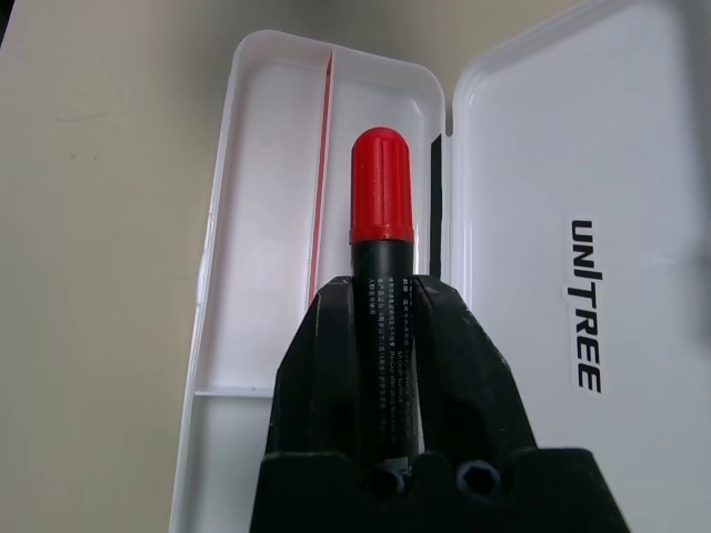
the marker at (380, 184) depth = 118mm
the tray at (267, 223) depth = 164mm
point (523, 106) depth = 163mm
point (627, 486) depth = 116mm
